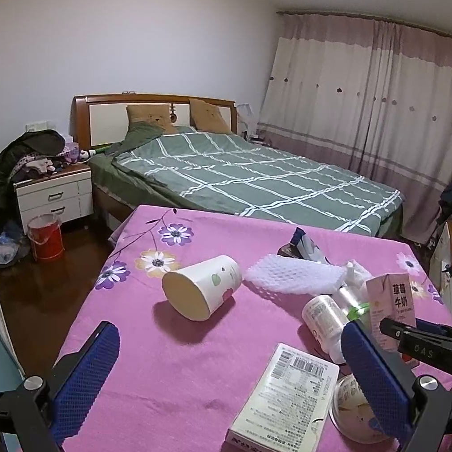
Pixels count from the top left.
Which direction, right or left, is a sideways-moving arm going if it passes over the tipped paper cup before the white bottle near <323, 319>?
right
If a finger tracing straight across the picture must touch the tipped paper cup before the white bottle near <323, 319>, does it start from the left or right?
left
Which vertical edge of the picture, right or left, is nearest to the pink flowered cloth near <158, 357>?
left
